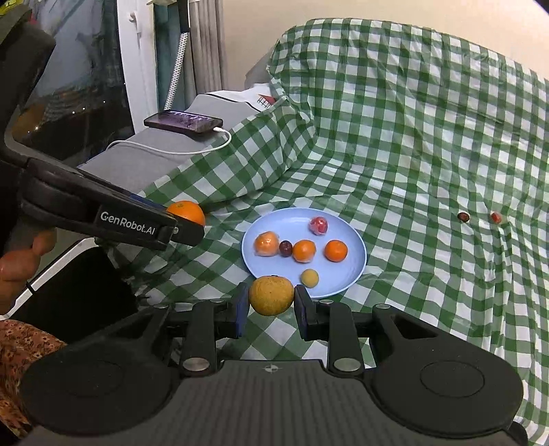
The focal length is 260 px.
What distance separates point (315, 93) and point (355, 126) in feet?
0.507

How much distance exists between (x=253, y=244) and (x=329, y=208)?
0.189 meters

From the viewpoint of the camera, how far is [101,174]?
323 mm

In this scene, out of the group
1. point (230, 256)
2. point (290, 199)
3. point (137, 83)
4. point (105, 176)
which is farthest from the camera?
point (137, 83)

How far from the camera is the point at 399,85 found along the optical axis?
554 mm

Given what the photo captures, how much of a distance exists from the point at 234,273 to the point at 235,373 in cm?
34.0

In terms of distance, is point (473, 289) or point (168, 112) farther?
point (168, 112)

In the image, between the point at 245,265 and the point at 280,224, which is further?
the point at 280,224

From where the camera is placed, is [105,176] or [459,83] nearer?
[105,176]

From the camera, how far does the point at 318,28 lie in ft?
1.944

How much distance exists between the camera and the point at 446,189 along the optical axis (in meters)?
0.549

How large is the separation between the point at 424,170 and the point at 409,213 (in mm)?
172

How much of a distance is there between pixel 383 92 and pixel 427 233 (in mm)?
400

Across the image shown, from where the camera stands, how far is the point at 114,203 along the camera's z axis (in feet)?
0.323

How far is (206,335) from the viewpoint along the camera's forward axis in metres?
0.072

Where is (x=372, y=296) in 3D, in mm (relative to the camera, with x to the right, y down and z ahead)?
(150, 101, 358)

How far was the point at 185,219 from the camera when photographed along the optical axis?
0.188 metres

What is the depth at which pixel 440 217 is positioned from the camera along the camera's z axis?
1.619 ft

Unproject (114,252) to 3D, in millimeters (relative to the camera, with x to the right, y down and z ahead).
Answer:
(-228, 33, 318)

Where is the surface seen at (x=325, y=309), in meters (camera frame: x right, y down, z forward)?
(0.022, 0.033, 0.100)

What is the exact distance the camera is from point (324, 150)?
2.305 ft

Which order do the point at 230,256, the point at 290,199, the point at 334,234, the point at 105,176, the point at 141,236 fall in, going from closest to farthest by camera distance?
the point at 141,236 < the point at 105,176 < the point at 230,256 < the point at 334,234 < the point at 290,199
